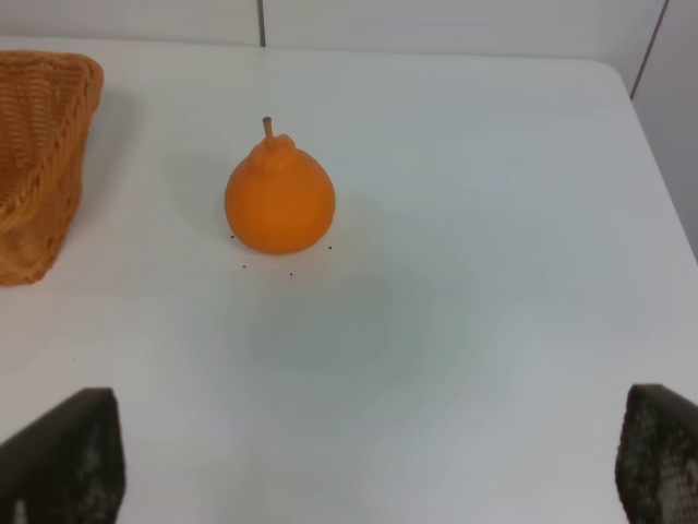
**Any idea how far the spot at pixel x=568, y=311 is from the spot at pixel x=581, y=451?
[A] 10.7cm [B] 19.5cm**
[A]

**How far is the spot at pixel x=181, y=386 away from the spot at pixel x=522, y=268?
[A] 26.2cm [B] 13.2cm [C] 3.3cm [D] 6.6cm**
[A]

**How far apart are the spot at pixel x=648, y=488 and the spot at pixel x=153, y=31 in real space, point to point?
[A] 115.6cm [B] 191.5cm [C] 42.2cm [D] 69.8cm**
[D]

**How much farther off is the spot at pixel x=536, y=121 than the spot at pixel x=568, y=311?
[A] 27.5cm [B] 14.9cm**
[B]

